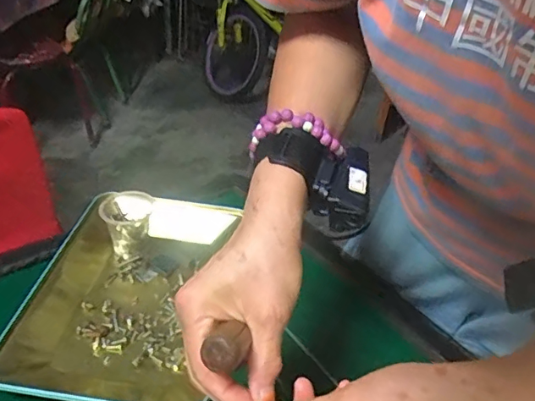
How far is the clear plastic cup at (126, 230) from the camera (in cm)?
64.7
